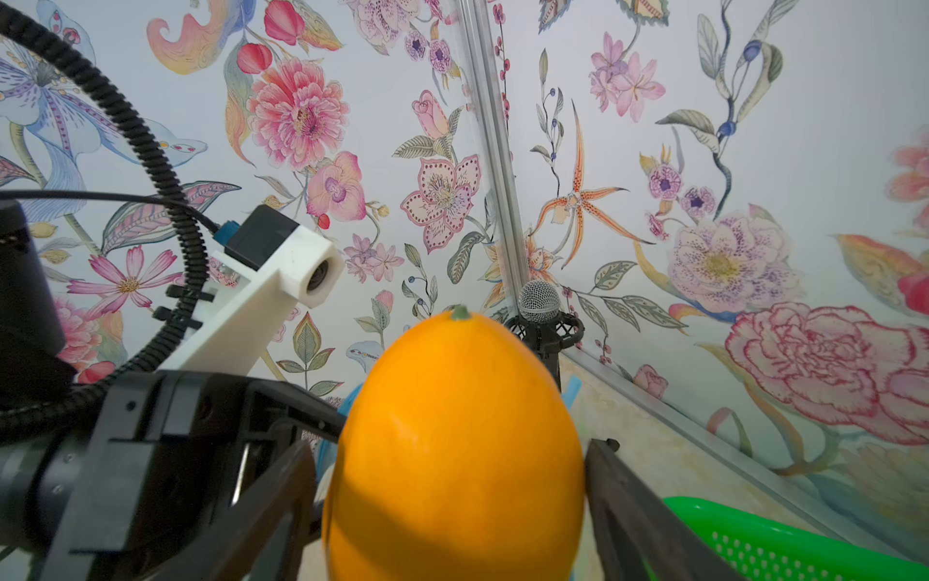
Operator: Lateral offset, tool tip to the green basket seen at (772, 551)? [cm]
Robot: Right: 25.3 cm
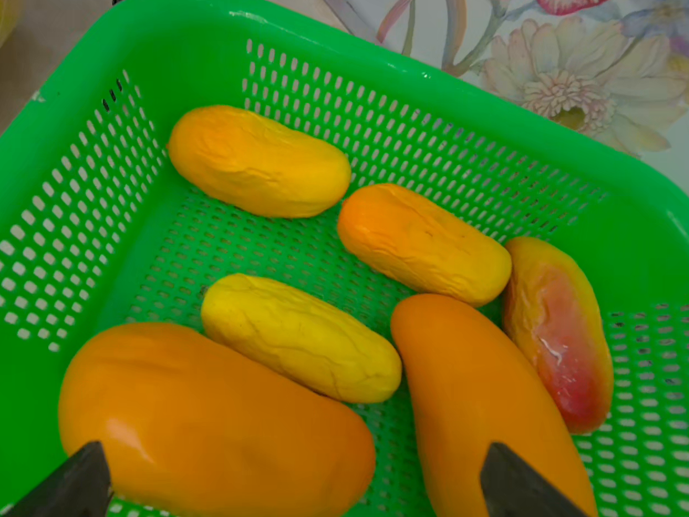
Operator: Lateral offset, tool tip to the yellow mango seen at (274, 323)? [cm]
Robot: Left: 1.5 cm
